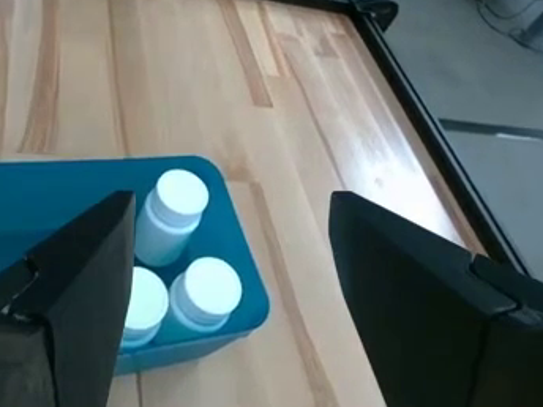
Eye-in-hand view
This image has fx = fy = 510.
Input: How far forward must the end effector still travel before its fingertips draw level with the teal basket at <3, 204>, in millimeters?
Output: 202
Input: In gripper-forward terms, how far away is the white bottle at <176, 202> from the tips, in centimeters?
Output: 19.6
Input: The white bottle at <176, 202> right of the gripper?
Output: no
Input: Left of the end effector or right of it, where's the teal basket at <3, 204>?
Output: left
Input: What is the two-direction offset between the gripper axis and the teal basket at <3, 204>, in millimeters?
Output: left: 137, down: 106
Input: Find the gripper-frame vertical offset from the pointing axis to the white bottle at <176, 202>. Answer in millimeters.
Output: down: 102
